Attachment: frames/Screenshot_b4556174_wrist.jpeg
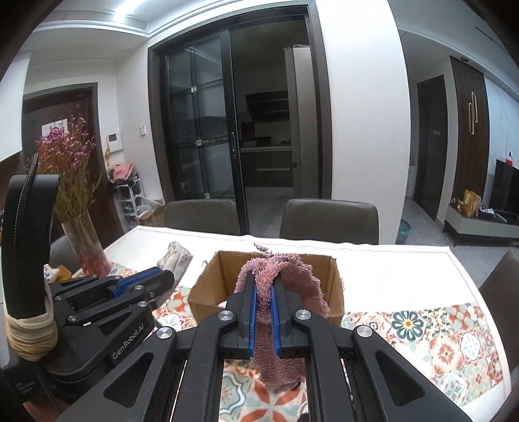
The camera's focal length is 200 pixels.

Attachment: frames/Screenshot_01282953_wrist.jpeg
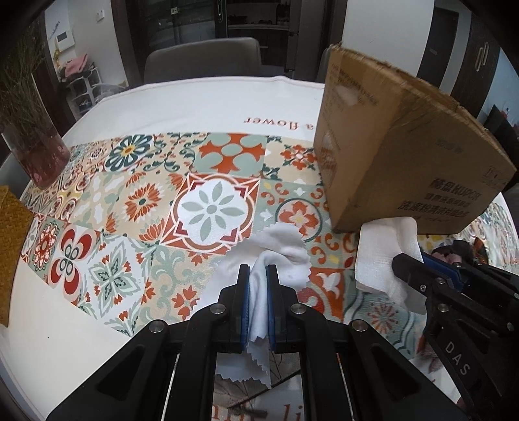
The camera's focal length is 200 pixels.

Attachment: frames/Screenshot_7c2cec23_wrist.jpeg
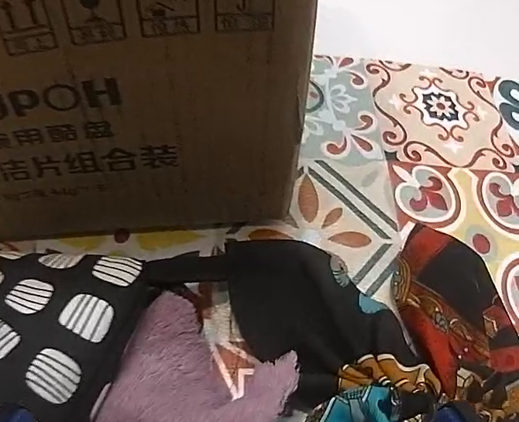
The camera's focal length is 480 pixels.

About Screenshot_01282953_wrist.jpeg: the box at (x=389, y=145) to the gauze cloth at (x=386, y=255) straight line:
0.09 m
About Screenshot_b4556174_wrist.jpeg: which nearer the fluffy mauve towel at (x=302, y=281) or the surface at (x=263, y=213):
the fluffy mauve towel at (x=302, y=281)
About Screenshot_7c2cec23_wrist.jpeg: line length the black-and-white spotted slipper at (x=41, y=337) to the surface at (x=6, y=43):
0.10 m
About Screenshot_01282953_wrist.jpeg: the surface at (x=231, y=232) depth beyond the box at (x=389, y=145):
0.10 m
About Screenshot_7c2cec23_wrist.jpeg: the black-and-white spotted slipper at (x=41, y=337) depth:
0.14 m
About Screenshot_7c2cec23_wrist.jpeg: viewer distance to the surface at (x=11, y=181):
0.18 m
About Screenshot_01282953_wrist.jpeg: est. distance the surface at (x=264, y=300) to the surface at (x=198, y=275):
0.10 m
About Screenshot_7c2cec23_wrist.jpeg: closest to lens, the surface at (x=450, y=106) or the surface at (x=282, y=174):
the surface at (x=282, y=174)
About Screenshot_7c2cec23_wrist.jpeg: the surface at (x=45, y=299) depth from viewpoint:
0.16 m
